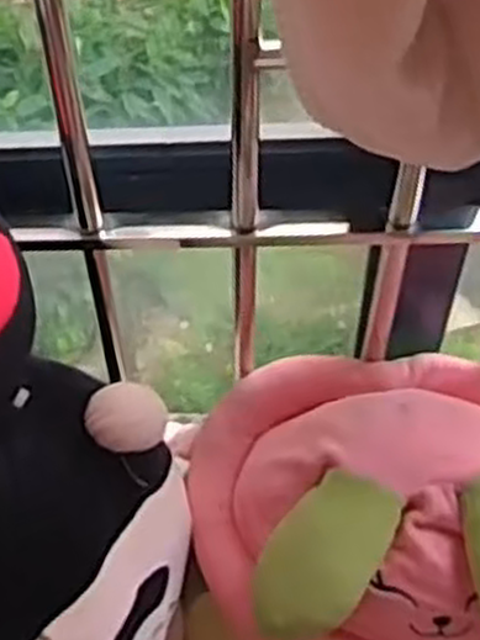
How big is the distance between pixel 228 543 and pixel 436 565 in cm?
16.4

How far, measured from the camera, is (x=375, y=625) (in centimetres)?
77.5

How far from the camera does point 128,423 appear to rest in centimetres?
70.5

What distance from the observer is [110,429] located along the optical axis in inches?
27.55

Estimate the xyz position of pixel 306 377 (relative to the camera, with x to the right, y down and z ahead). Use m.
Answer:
(0.056, 0.047, 0.844)

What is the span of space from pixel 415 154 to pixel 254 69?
120 mm

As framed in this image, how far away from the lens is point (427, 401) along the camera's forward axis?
0.792 metres

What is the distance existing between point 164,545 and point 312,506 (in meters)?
0.117

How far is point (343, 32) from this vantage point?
16.51 inches

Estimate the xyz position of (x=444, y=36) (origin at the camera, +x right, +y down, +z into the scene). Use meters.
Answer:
(0.098, -0.135, 0.449)

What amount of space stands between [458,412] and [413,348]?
10.2 cm

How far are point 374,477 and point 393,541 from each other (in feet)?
0.153

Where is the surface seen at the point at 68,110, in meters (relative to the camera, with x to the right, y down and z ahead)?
(-0.107, -0.131, 0.582)

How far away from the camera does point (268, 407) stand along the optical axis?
33.12 inches

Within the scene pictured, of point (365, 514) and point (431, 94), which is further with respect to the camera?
point (365, 514)

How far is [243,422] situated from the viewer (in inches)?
32.99

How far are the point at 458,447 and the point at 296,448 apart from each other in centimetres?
12.4

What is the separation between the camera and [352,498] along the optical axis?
0.754 metres

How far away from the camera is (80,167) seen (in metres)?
0.623
